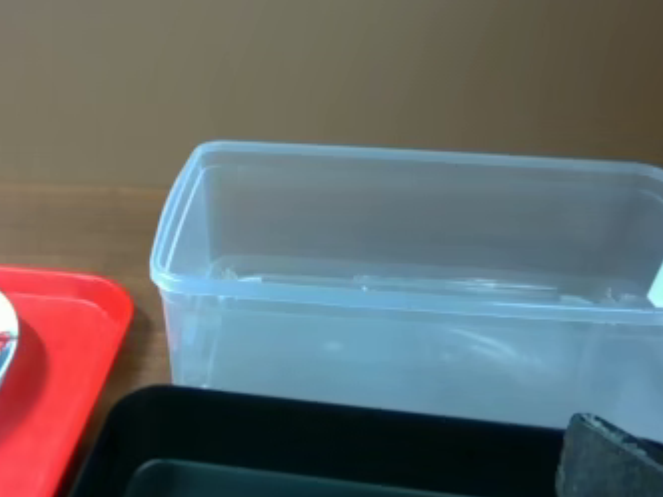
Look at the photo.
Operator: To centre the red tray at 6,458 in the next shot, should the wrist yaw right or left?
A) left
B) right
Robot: A)
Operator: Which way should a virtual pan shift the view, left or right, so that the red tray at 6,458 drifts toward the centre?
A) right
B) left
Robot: B)
